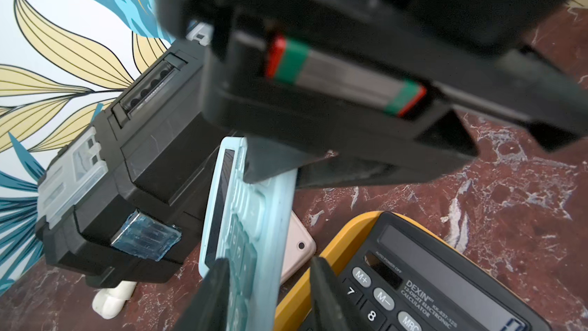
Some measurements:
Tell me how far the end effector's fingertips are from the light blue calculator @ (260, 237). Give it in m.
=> 0.01
